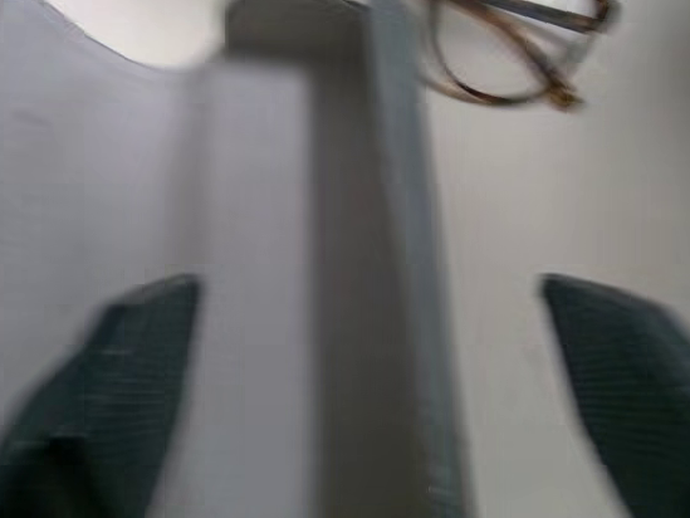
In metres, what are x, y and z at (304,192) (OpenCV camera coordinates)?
(-0.011, -0.019, 0.142)

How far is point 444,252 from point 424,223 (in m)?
0.010

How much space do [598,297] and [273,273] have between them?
0.078m

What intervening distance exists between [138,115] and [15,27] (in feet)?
0.188

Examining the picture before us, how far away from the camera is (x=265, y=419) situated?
117 millimetres

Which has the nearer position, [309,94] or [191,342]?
[191,342]

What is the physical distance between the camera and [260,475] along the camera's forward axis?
11.2cm

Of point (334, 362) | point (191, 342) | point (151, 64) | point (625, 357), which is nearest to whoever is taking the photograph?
point (625, 357)

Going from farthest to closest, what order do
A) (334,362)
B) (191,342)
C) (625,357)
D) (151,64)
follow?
(151,64) > (334,362) > (191,342) > (625,357)

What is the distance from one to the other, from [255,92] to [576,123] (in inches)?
3.98

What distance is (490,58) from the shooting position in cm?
16.4

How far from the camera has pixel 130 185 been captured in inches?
5.51

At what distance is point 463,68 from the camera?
0.530ft

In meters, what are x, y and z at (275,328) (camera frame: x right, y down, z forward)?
(-0.017, 0.018, 0.126)

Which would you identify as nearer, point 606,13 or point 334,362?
point 334,362

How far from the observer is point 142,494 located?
6.9cm

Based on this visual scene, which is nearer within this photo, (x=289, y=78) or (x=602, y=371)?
(x=602, y=371)

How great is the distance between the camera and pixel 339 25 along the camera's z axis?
0.165 metres

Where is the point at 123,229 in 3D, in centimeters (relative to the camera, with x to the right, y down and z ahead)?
(-6.1, -0.8, 13.4)

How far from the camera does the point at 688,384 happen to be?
6.5 cm

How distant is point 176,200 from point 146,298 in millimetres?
69

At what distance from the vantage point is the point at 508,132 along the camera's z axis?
0.505ft
